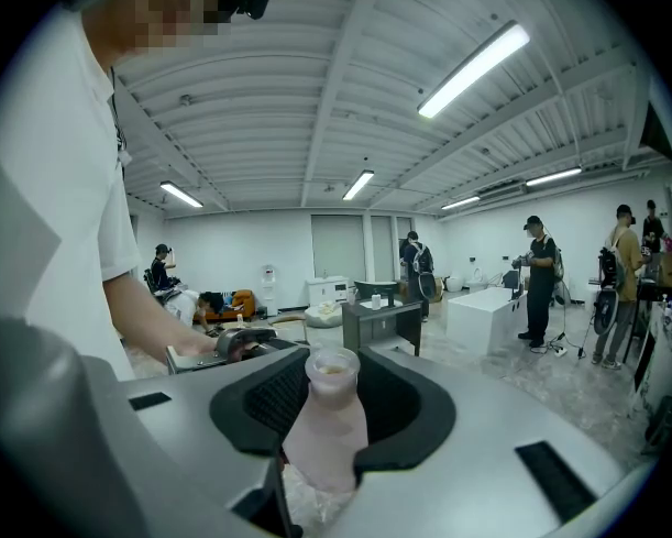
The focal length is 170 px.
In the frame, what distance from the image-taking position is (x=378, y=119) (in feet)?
5.284

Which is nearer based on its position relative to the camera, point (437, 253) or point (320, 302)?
point (320, 302)

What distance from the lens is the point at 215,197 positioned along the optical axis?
9.533ft

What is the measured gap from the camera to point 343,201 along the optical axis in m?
4.598

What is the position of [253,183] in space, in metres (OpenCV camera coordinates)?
(-1.689, -1.763, 2.960)

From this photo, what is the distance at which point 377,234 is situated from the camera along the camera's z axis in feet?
17.232

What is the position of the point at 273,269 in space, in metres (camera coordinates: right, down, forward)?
(-1.641, 0.002, 4.170)

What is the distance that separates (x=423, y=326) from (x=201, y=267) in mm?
5334

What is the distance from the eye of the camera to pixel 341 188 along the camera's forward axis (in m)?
3.711

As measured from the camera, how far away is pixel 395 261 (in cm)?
530.5

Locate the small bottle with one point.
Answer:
(325,427)

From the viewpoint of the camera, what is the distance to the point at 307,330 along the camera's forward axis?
3.098 meters

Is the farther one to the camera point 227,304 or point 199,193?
point 227,304

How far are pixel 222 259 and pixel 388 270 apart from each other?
4.936m

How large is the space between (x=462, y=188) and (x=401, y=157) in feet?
7.644

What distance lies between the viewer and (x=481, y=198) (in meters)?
3.558

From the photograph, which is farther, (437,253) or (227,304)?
(437,253)

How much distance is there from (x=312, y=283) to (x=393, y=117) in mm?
3627
